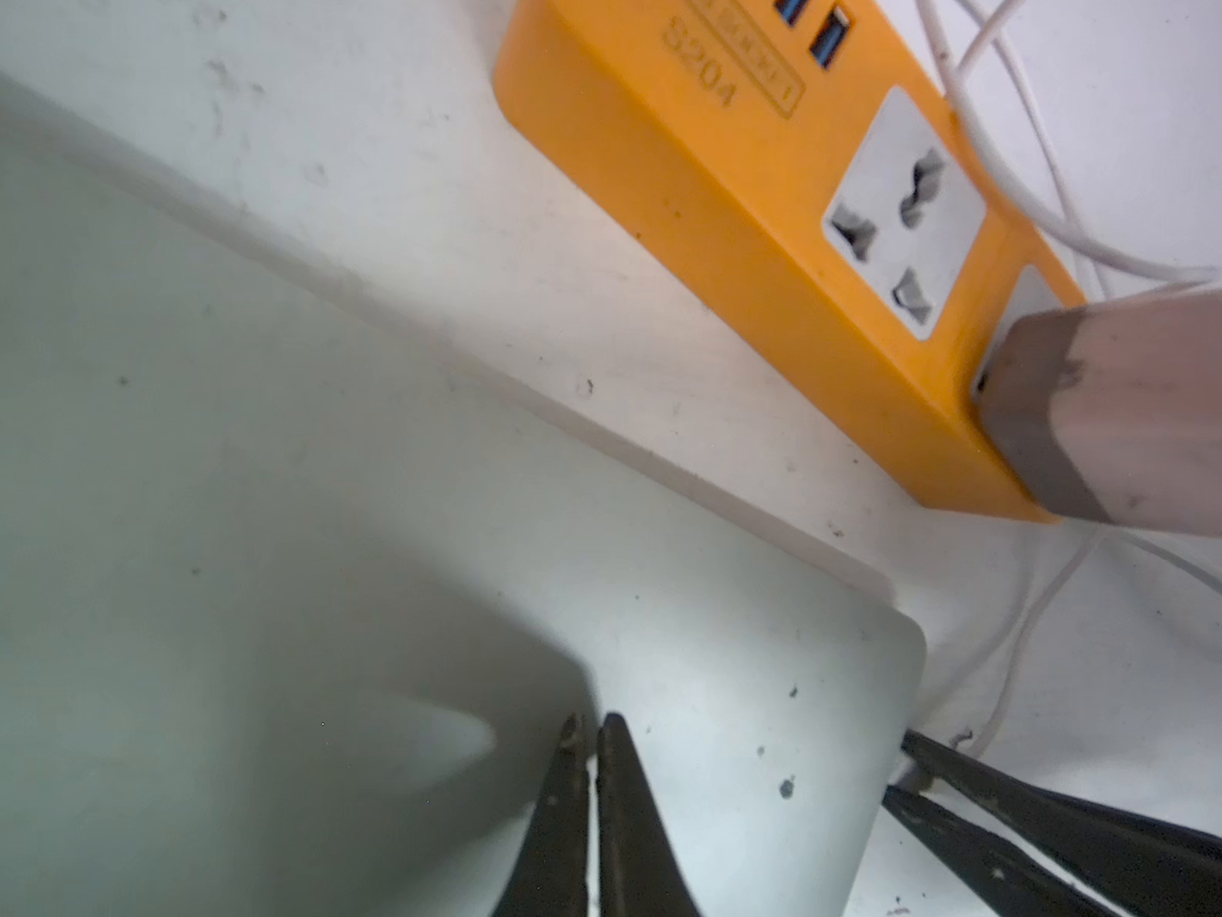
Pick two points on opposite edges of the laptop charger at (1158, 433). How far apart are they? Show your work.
Physical size ≈ 4.3 cm
Edge pixels: (1158, 292), (1158, 530)
Size in the image = 530 - 292 = 238 px
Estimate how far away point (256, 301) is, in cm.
7.9
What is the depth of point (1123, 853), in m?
0.127
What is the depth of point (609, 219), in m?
0.108
